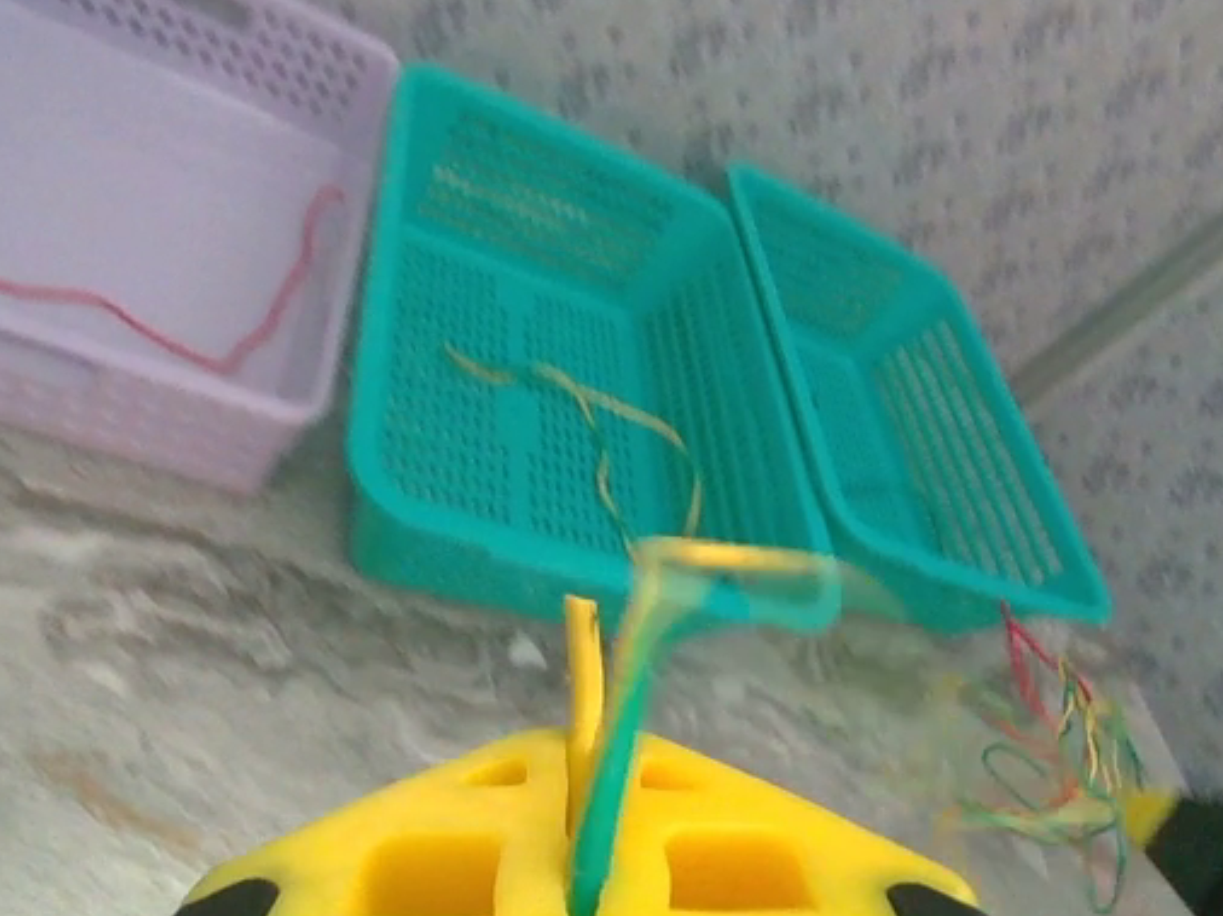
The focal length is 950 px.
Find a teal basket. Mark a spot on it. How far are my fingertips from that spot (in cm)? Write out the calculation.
Where the fingertips would meet: at (581, 788), depth ≈ 9.3 cm
Teal basket: at (939, 496), depth ≈ 74.3 cm
Ahead = object depth − fingertip depth = 74.3 − 9.3 = 65.0 cm
Right of the fingertips ≈ 29.0 cm
Down from the fingertips ≈ 1.6 cm
Total distance = √(ahead² + right² + down²) = √(65.0² + 29.0² + 1.6²) = 71.2 cm
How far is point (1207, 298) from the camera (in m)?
0.884
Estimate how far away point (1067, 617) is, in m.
0.588
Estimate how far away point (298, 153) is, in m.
0.639
